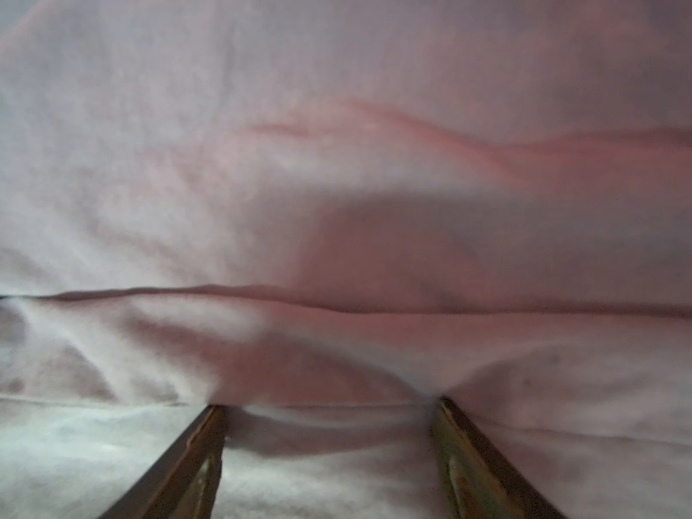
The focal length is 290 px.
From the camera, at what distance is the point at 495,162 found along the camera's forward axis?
91 millimetres

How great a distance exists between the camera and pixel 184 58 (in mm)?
88

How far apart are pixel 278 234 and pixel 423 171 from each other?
0.049m

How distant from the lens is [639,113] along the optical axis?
0.088m

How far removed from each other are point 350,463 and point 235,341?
5.5 cm

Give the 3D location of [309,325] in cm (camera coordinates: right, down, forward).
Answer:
(-1.2, 2.0, 9.5)

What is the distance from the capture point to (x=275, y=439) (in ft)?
0.325

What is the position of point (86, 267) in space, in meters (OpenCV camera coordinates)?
(-0.088, 0.003, 0.093)

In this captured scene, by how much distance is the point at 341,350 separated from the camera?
0.311 ft

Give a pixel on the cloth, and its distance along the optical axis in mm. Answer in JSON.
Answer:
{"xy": [320, 180], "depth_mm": 92}

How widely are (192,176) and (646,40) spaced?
13.6 centimetres

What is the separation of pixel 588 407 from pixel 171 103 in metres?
0.159

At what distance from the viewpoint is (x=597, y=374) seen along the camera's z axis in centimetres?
9.4

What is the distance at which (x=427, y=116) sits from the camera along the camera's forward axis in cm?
9.0

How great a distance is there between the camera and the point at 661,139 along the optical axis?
88mm
